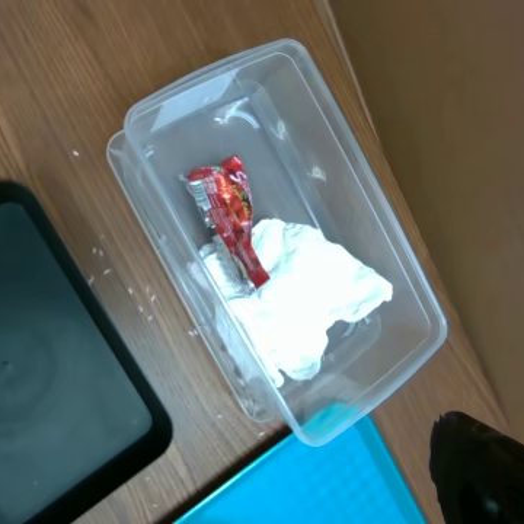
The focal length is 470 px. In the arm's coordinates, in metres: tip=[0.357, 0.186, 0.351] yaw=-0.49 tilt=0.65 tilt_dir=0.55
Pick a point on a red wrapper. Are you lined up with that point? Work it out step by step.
Red wrapper: at (217, 182)
Where the gripper would land if lowered vertically: (65, 336)
Offset right in the image ≈ 0.136 m
Offset up in the image ≈ 0.149 m
Image right, in the arm's axes = (cos(yaw), sin(yaw)) = (cos(-0.49), sin(-0.49)) = (0.882, -0.471)
Image up, in the arm's axes = (-sin(yaw), cos(yaw)) = (0.471, 0.882)
Move = offset right × image right + offset up × image up = 0.136 × (0.882, -0.471) + 0.149 × (0.471, 0.882) = (0.190, 0.067) m
Goal = tip + move = (0.357, 0.186) + (0.190, 0.067) = (0.547, 0.253) m
Distance to move = √(0.190² + 0.067²) = 0.201 m
Lined up (within 0.02 m)? 0.201 ≥ 0.02, so no
